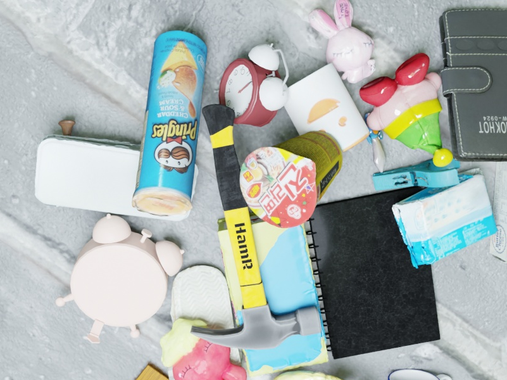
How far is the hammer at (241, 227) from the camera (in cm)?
74.4
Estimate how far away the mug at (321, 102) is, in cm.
76.0
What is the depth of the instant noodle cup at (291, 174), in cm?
70.3
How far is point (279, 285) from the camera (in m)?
0.78
